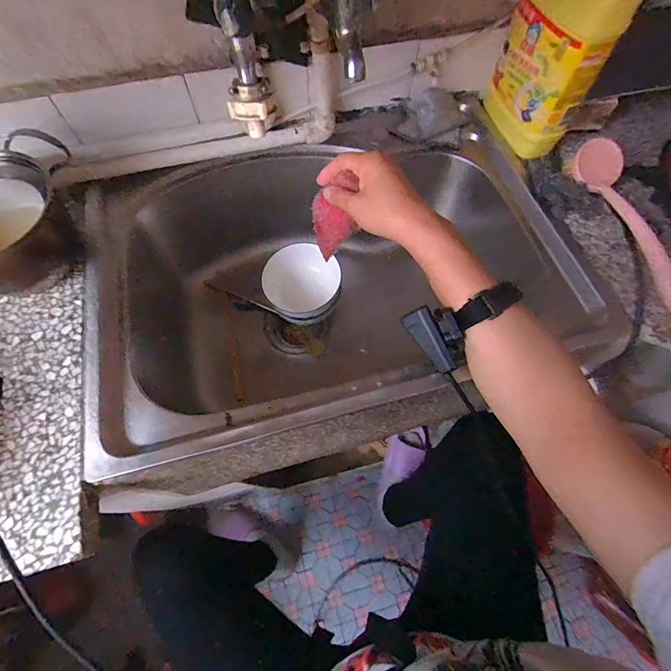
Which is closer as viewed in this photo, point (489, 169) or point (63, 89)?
point (63, 89)

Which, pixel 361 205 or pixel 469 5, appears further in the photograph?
pixel 469 5

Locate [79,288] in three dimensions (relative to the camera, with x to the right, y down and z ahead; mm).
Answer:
(-301, -56, 432)

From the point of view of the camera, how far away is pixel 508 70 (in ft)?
1.567

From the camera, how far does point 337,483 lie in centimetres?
105.6

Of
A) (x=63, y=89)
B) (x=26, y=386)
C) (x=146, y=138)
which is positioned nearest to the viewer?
(x=26, y=386)

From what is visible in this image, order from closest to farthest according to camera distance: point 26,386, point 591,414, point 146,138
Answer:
1. point 591,414
2. point 26,386
3. point 146,138

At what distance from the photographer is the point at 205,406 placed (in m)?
0.516

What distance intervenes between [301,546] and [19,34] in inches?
43.69

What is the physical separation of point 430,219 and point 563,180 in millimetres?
242

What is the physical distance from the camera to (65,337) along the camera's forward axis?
406mm

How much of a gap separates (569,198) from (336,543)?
970 mm

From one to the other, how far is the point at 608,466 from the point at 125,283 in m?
0.530

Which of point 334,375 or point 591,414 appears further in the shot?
point 334,375

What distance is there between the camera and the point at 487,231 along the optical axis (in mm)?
525

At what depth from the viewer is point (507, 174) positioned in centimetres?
51.1

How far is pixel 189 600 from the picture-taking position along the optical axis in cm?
58.5

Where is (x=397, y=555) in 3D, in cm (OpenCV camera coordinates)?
(16.5, 58.7, 98.3)

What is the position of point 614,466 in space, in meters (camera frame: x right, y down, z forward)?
(0.217, 0.102, 0.287)

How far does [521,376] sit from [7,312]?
1.799 feet

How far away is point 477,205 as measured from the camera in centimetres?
53.7

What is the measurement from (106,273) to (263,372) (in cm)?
26.6

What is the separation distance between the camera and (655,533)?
265 millimetres
